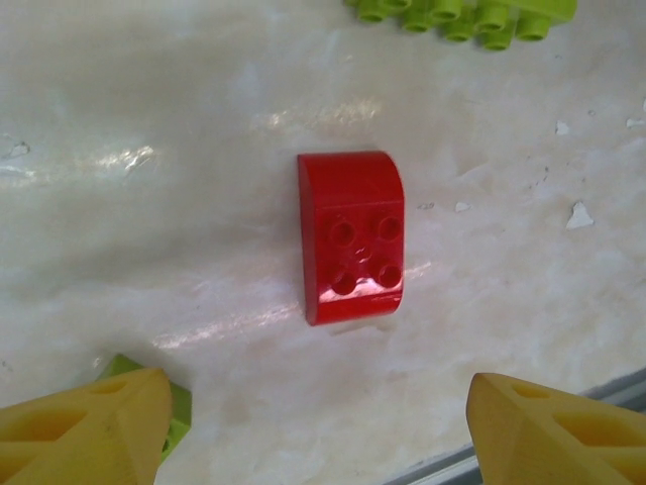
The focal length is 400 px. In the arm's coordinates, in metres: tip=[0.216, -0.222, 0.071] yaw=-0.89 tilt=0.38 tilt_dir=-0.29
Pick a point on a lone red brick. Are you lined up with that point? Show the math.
Lone red brick: pixel (351, 237)
Spot straight below the gripper: (269, 302)
Error right in the image ≈ 0.024 m
Error up in the image ≈ 0.027 m
Image right, in the arm's axes = (cos(yaw), sin(yaw)) = (cos(-0.89), sin(-0.89)) = (0.629, -0.777)
Image up, in the arm's axes = (-sin(yaw), cos(yaw)) = (0.777, 0.629)
Move = error right × image right + error up × image up = 0.024 × (0.629, -0.777) + 0.027 × (0.777, 0.629) = (0.036, -0.002) m
Target = tip + move = (0.216, -0.222) + (0.036, -0.002) = (0.252, -0.224) m
Length of the move = √(0.036² + (-0.002)²) = 0.036 m
Lined up (within 0.02 m)? 0.036 ≥ 0.02, so no
